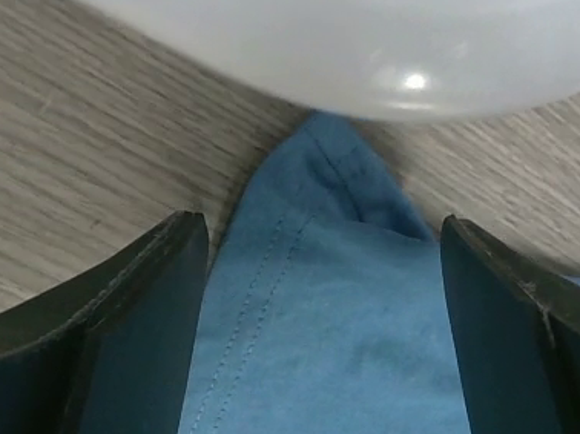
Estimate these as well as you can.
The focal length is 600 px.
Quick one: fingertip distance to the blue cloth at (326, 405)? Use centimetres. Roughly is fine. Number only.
7

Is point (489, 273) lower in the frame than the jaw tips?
yes

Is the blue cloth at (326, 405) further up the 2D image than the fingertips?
no

